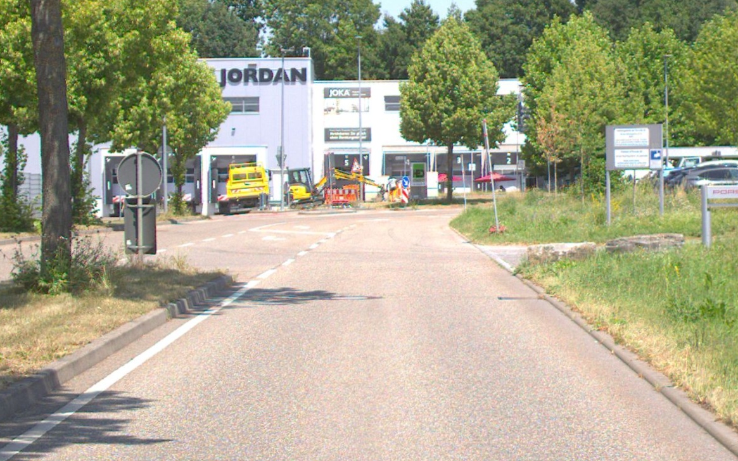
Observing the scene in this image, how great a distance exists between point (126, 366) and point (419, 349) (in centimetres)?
263

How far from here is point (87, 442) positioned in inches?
468

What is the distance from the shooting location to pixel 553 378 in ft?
50.9

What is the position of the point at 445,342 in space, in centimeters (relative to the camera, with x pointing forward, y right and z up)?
(1867, 66, -96)

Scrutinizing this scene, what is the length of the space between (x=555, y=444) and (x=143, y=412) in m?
2.84

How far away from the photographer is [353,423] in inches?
499

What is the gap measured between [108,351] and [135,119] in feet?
210

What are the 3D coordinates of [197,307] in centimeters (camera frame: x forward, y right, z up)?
(2205, -173, -77)

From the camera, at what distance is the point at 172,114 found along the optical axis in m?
79.9

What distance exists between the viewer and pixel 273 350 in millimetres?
17942

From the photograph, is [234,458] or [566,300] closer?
[234,458]

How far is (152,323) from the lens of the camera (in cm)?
1958

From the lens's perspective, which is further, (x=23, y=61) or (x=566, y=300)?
(x=23, y=61)

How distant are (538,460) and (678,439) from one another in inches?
47.7

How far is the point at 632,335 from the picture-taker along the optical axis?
18563 millimetres

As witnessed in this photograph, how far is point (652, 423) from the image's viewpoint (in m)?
12.7

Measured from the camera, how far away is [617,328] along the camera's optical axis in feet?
63.1

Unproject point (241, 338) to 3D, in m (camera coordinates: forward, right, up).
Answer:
(19.44, -1.14, -0.95)

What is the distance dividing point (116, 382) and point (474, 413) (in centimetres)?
320

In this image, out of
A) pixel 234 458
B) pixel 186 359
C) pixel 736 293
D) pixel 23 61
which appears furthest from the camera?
pixel 23 61

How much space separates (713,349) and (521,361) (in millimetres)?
1589

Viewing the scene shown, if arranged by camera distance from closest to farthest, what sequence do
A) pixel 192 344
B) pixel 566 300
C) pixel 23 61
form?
pixel 192 344 < pixel 566 300 < pixel 23 61

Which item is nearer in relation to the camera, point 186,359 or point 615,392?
point 615,392
